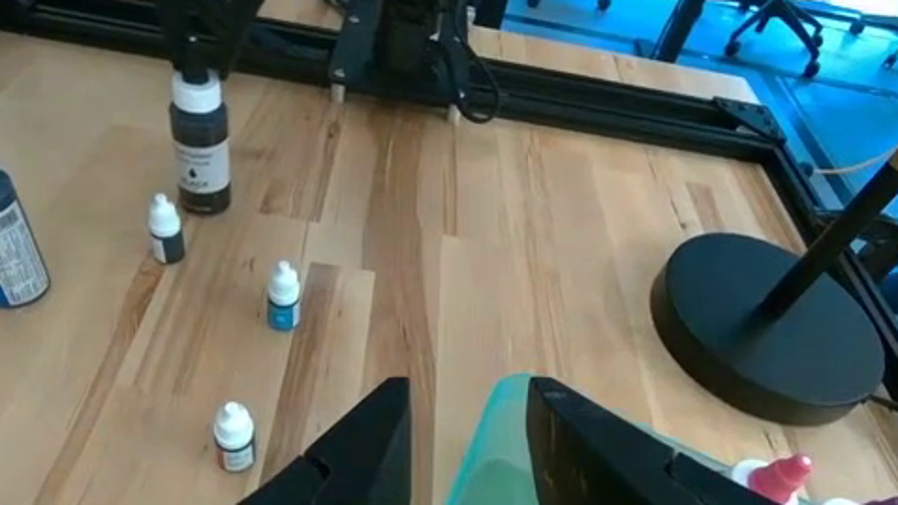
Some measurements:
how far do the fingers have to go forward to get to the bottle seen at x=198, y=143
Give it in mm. It's 297 mm.
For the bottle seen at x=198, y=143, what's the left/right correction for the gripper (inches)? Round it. I'd say 6 in left.
